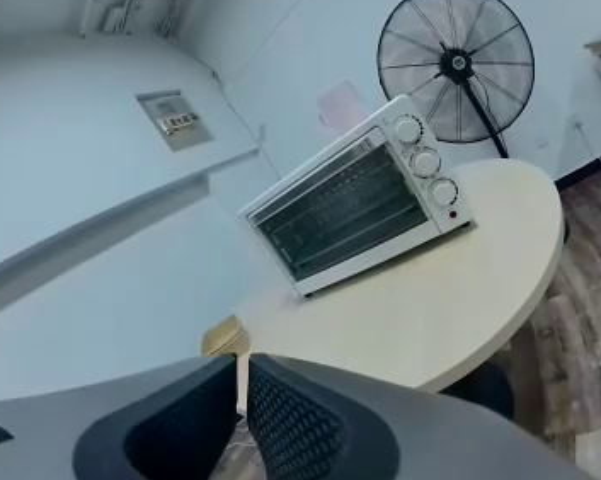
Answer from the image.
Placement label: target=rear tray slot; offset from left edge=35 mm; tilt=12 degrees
> I'd like the distance from the camera to point (28, 242). I need it in cm. A rough figure will do. Leave out the unit.
74
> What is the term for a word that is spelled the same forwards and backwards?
Such a word is called a palindrome.
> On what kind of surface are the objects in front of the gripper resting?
A pale, rounded tabletop
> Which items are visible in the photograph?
A white toaster oven, a table, a black fan, a small tan object and the gripper's jaws are visible.
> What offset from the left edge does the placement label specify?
35 mm
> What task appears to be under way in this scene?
The gripper appears to be at a table with an appliance and a small tan object, but the exact task is not clear.
